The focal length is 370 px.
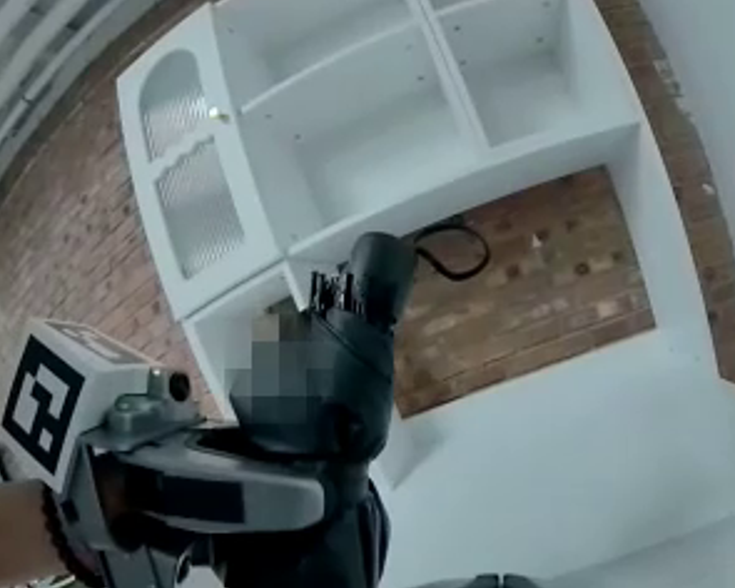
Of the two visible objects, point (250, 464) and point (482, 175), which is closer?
point (250, 464)

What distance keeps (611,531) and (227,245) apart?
0.845 meters

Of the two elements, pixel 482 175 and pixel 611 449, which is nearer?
pixel 611 449

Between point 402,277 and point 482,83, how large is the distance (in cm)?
86.4

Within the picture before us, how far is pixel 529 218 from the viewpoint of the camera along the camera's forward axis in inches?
35.95

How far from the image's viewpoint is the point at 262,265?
77.4 cm

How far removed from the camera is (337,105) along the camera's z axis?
2.984 feet

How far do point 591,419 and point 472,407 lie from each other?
33.3 centimetres

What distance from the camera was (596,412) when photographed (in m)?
0.612

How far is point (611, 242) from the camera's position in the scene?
2.761ft

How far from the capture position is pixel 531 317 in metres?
0.909

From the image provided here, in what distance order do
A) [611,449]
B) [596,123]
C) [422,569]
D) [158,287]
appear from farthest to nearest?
1. [158,287]
2. [596,123]
3. [611,449]
4. [422,569]

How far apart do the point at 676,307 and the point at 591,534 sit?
0.546m

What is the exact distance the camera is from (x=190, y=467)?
0.518ft

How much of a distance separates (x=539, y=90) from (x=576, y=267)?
0.451 meters

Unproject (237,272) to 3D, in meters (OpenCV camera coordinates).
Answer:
(-0.257, -0.046, 0.793)

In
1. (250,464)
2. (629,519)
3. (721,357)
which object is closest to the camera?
(250,464)

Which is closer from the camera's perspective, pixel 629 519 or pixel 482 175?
pixel 629 519

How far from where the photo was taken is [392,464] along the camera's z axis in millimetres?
759

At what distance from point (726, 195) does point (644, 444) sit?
778 mm

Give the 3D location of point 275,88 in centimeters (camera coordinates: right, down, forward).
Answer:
(-20.2, -41.9, 79.5)

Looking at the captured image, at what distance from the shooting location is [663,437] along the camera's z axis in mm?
415

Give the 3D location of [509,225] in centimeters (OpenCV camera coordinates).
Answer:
(34.9, -18.6, 92.9)
